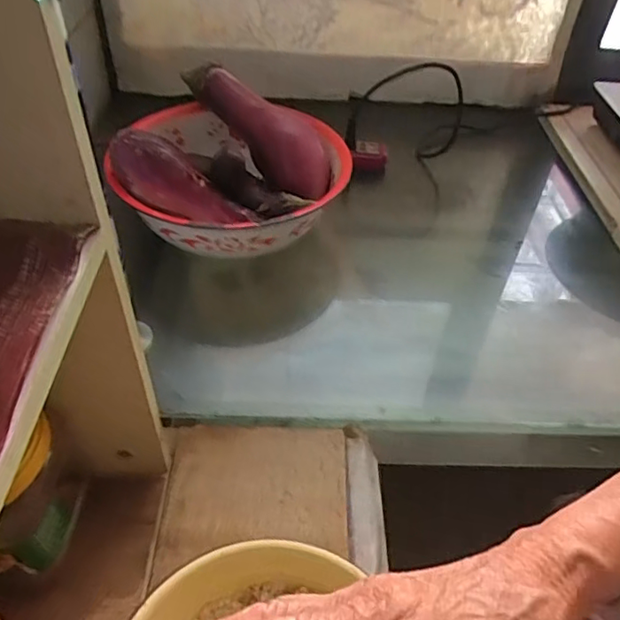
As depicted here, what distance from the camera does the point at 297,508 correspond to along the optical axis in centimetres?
55.2

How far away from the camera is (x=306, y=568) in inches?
18.67

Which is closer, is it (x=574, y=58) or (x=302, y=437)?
(x=302, y=437)

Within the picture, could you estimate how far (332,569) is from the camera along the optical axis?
46.7 cm

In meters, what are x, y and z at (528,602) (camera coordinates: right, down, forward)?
(0.083, 0.111, 0.214)

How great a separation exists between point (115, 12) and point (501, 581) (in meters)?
0.94

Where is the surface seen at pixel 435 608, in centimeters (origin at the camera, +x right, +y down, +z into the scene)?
(4.7, 11.2, 21.1)

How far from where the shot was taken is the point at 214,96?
0.72 metres

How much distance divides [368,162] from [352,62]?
0.21m

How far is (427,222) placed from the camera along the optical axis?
101.0cm

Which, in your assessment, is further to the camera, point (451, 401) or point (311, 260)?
point (311, 260)

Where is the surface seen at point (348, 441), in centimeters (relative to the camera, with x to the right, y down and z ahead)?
(4.3, 14.8, 63.1)

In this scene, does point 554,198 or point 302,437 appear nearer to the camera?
point 302,437

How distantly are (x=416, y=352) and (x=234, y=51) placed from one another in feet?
1.89

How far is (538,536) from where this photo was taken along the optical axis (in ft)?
0.80

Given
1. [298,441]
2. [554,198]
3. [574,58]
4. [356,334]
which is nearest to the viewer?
[298,441]

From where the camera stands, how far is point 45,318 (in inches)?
11.30

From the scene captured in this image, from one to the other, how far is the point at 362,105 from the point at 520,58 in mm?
268

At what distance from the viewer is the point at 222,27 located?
0.89 meters

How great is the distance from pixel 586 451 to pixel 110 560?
54.2cm

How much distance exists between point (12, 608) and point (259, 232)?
0.41 m

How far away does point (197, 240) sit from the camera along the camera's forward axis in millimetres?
625

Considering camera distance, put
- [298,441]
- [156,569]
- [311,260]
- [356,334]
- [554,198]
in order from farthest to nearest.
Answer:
1. [554,198]
2. [311,260]
3. [356,334]
4. [298,441]
5. [156,569]
